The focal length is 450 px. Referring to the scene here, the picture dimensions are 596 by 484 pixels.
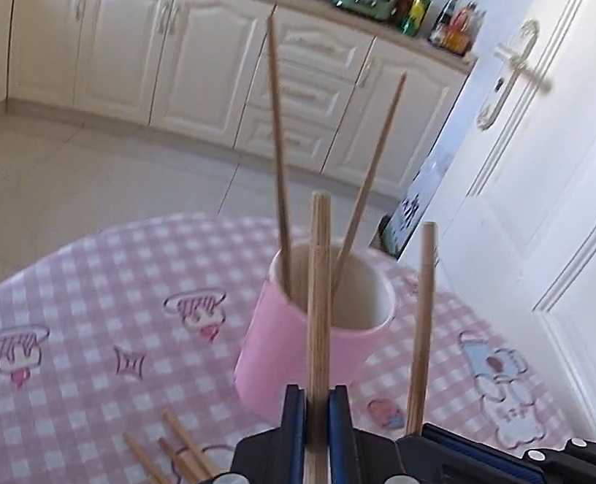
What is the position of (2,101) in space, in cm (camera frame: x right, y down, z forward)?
(-142.6, -71.6, 177.1)

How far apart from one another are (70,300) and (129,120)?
177.8 cm

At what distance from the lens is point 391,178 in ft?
6.459

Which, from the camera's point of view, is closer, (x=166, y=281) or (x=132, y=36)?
(x=166, y=281)

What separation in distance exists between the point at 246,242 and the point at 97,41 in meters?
1.700

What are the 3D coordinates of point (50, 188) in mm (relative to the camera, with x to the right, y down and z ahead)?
(-914, -216, 1490)

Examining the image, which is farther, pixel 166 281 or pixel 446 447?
pixel 166 281

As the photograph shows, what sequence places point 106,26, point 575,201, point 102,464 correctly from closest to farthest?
point 102,464 < point 575,201 < point 106,26

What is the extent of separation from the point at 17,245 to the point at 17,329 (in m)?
1.170

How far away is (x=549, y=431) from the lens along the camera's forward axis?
357 mm

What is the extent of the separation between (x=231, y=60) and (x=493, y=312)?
1.449 metres

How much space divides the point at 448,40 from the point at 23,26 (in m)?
1.857

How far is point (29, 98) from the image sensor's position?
182.1 centimetres

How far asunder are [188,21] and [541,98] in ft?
4.638

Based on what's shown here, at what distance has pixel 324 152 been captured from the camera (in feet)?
6.320

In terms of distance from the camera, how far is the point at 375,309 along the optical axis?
282 millimetres

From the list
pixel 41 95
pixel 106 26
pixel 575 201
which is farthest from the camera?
pixel 41 95

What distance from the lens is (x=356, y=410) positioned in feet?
1.068

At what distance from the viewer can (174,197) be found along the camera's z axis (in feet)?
5.439

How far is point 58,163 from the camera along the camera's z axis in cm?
161.4

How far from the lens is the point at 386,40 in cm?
160.8

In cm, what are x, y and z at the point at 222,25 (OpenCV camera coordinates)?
(-30.0, -85.8, 161.8)

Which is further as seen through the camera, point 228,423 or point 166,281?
point 166,281
